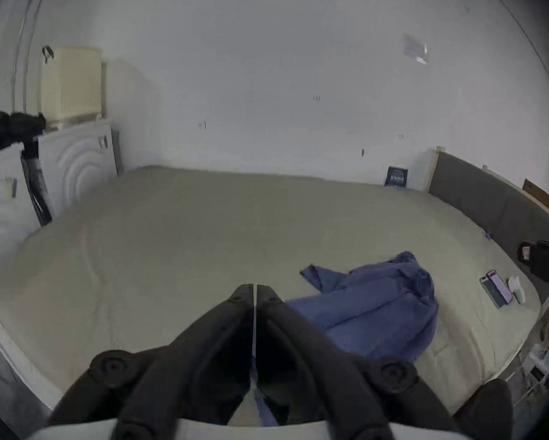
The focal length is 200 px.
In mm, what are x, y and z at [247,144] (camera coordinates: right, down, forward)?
(-151, -431, 1082)

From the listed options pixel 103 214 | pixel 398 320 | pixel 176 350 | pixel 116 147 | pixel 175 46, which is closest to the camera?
pixel 176 350

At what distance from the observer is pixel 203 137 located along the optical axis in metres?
1.049

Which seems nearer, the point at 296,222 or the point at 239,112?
the point at 296,222

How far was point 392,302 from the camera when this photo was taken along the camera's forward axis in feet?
1.159

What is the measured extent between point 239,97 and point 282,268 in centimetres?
93.7

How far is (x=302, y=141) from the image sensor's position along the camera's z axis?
3.565 ft

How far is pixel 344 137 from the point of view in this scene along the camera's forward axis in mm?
1078

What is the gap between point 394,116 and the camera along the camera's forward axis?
1008mm

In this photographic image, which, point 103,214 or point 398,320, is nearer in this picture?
point 398,320

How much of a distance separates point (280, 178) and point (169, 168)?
65.3 centimetres

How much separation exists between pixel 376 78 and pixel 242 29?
821 millimetres

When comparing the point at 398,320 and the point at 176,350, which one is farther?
the point at 398,320

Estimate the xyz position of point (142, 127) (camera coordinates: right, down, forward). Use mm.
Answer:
(-825, -572, 983)

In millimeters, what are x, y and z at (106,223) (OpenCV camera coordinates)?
(-559, 25, 511)

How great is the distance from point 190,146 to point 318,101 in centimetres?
79.7

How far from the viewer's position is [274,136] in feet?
3.503

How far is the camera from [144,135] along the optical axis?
101.2 cm

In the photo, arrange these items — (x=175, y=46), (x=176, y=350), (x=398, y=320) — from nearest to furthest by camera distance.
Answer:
(x=176, y=350)
(x=398, y=320)
(x=175, y=46)

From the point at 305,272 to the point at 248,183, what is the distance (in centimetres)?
60.6

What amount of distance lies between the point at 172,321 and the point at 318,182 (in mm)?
951

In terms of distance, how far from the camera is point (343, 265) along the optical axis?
0.499 m

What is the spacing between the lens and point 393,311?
33.5 centimetres
